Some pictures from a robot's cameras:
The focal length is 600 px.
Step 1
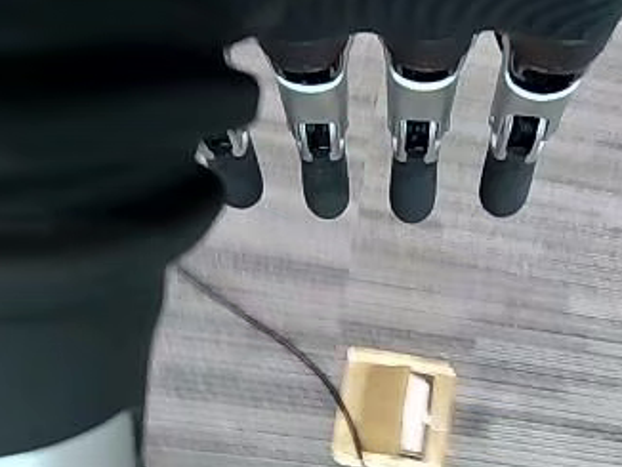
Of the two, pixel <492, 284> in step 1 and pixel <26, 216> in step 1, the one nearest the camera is pixel <26, 216> in step 1.
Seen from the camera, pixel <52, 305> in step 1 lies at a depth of 4.7 inches.
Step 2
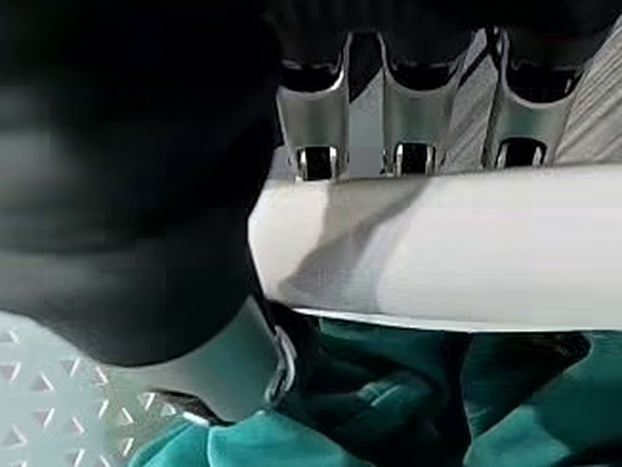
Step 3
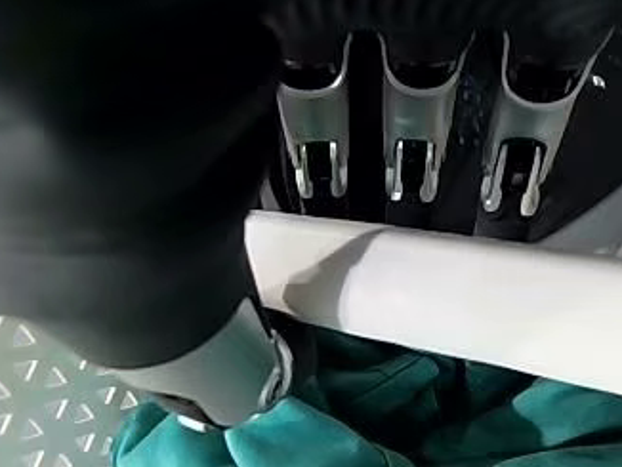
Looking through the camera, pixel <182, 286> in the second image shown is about 2.9 inches away.
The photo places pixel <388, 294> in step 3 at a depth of 4.1 inches.
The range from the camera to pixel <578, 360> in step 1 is 23.8 inches.
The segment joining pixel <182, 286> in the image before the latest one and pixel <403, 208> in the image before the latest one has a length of 1.7 inches.
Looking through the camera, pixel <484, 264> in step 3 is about 3.8 inches away.
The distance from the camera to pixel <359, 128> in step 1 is 27.0 inches.
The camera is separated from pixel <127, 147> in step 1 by 4.0 inches.
